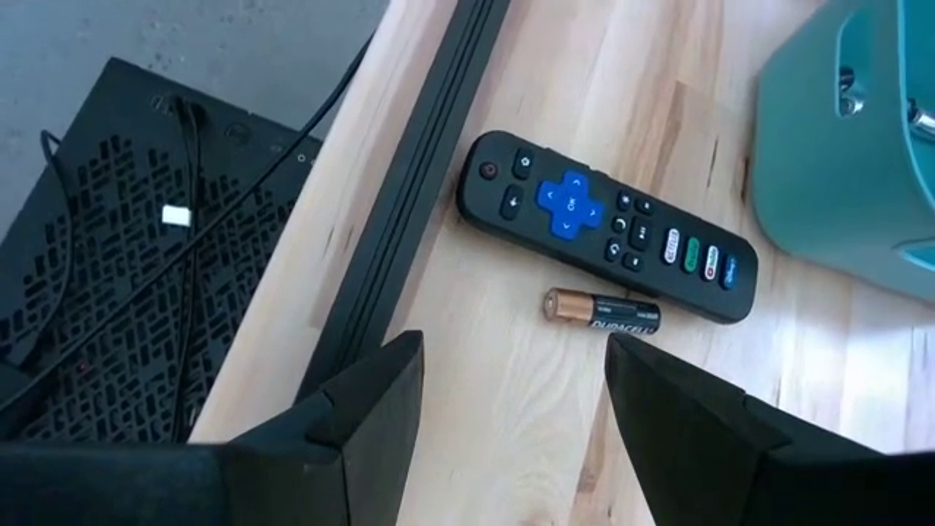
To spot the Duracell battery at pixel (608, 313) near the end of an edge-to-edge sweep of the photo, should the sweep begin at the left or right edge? left
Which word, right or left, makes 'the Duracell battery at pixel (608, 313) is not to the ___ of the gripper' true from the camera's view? left
